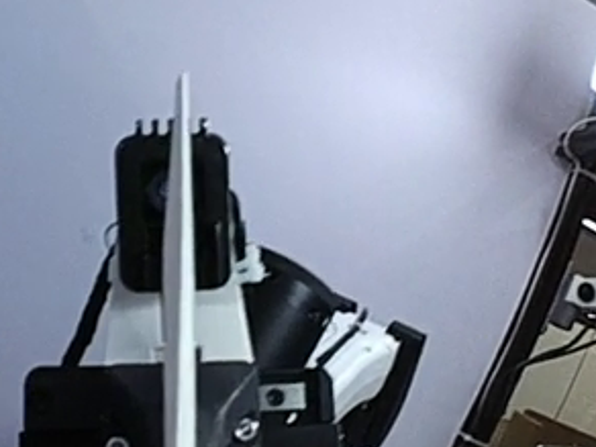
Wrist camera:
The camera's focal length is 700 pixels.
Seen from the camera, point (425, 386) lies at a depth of 32 inches.
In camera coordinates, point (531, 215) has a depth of 33 inches.
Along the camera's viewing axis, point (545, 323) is 33 inches out.
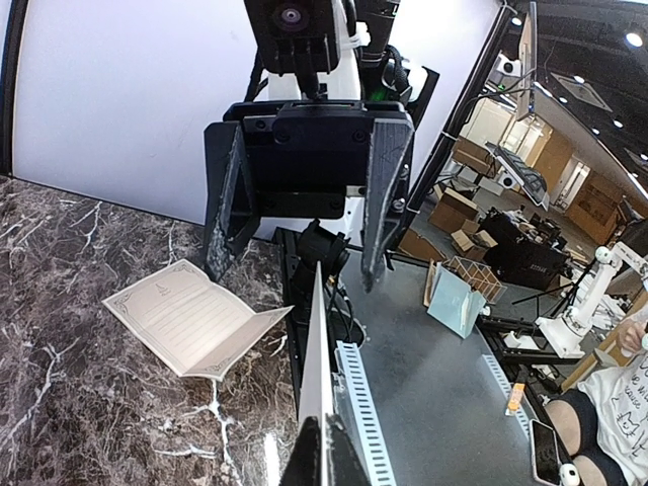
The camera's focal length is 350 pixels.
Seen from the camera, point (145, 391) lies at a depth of 15 inches.
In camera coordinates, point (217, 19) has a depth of 22 inches.
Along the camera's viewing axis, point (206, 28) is 22 inches out.
